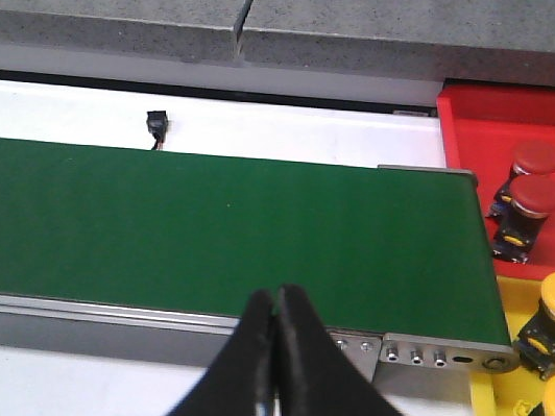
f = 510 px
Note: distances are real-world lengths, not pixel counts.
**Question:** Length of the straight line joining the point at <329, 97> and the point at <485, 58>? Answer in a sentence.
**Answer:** I'd say 167mm.

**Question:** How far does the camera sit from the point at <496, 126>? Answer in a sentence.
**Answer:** Its depth is about 559mm.

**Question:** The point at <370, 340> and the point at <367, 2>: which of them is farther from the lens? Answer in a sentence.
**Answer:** That's the point at <367, 2>.

